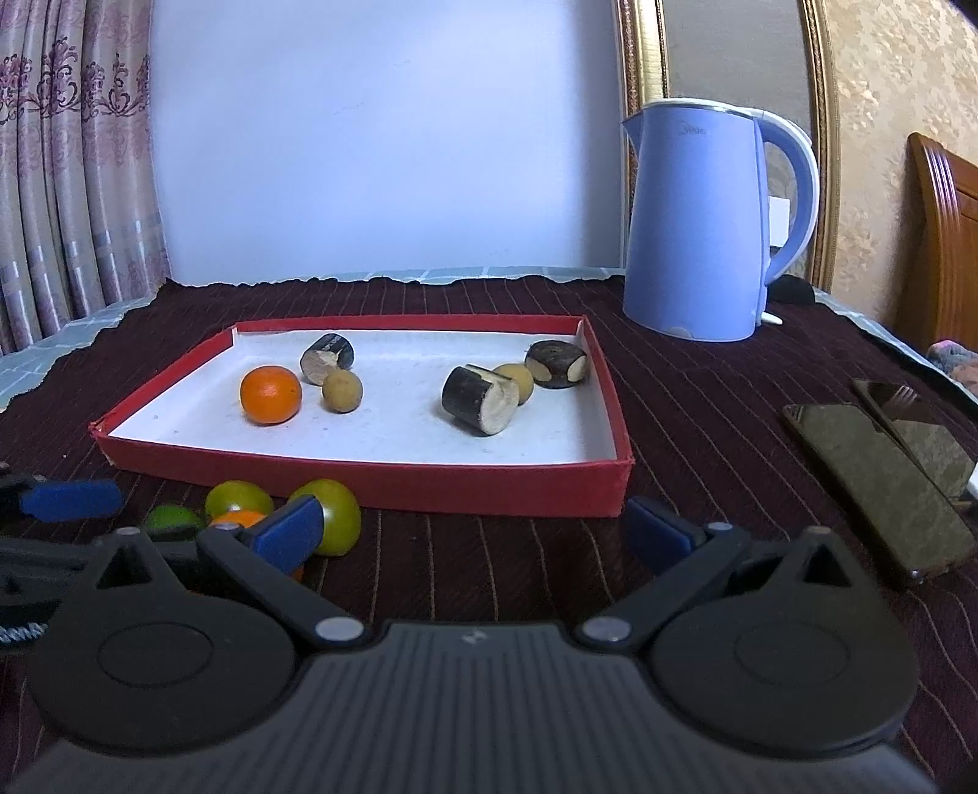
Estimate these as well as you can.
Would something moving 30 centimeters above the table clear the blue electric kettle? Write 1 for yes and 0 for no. 1
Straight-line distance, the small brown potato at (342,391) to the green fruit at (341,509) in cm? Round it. 12 centimeters
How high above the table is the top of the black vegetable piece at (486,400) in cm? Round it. 4 centimeters
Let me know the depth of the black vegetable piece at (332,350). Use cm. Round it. 33 centimeters
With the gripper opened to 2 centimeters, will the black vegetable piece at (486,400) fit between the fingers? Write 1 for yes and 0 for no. 0
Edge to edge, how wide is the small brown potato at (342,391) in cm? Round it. 3 centimeters
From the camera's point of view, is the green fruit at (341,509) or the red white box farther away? the red white box
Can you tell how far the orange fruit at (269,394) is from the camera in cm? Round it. 28 centimeters
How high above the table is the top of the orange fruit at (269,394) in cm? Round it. 3 centimeters
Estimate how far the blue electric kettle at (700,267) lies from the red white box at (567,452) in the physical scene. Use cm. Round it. 25 centimeters
